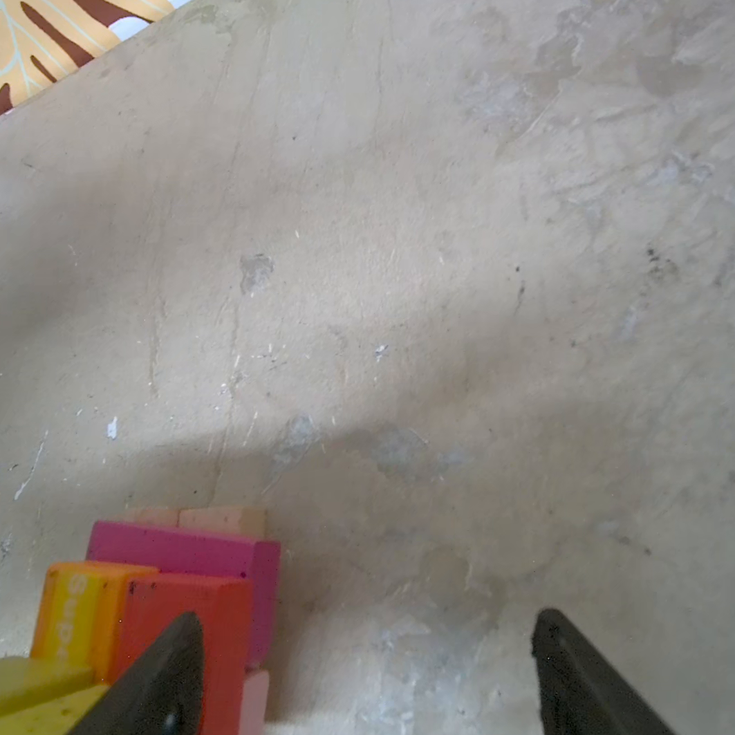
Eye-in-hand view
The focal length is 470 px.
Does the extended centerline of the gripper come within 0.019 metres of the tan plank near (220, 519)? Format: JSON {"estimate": false}
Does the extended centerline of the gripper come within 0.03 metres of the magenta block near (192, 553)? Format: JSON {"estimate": false}
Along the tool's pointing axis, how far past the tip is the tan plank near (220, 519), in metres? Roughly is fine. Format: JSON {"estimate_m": 0.05}
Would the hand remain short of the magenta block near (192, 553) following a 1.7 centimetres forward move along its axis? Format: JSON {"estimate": true}
